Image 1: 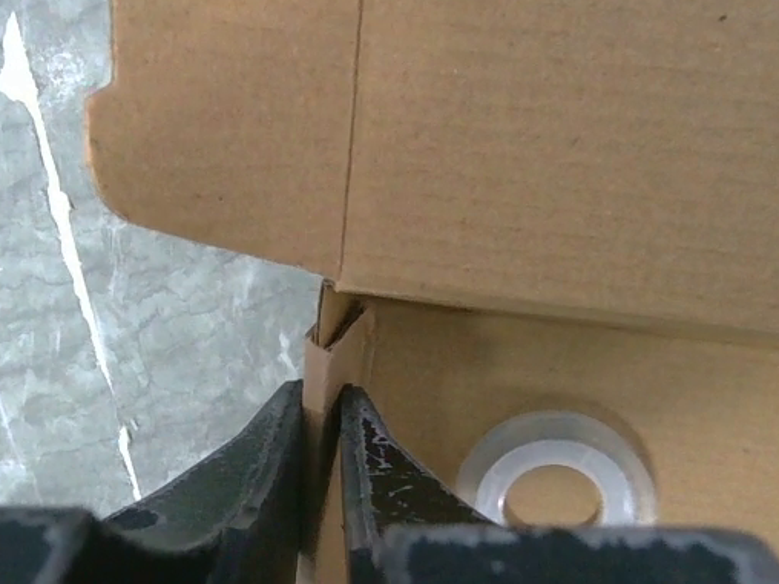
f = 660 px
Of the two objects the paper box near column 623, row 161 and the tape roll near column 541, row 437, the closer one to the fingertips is the tape roll.
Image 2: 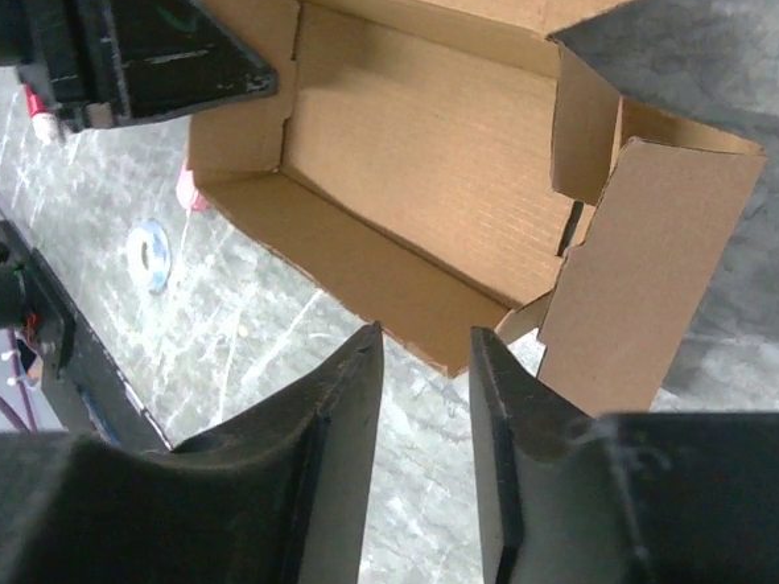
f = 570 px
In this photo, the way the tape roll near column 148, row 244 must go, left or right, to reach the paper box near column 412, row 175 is right.
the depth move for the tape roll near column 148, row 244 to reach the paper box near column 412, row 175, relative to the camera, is closer
